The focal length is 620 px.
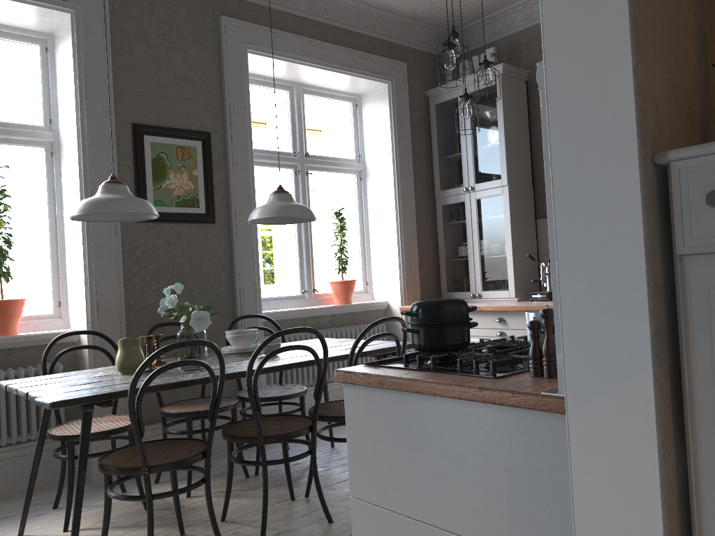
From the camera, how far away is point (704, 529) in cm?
102

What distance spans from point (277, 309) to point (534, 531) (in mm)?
3791

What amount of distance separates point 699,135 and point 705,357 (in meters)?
0.45

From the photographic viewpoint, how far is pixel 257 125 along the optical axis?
29.5ft

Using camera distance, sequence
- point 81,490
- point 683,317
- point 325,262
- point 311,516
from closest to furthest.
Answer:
point 683,317 < point 81,490 < point 311,516 < point 325,262

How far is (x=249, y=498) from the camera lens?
3219mm

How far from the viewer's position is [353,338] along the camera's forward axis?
16.6 feet

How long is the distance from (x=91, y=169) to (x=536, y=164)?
11.2 ft

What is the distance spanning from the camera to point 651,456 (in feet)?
3.40

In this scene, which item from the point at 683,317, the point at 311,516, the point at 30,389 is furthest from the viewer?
the point at 311,516

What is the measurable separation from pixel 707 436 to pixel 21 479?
3.72 metres

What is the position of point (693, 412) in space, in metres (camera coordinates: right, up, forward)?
(0.51, -0.24, 1.03)

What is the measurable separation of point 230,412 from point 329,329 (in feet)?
3.69

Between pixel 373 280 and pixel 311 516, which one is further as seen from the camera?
pixel 373 280

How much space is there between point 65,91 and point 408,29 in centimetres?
290

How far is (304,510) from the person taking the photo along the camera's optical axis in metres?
3.00

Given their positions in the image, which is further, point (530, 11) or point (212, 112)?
point (530, 11)

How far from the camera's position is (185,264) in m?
4.02

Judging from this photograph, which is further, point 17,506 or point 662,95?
point 17,506

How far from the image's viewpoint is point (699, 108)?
1.20m

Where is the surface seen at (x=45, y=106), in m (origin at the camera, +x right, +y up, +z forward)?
(-2.12, 1.01, 3.87)

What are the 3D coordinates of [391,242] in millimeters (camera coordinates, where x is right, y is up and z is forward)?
(62, 220, 5335)

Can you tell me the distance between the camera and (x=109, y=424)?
10.4 ft
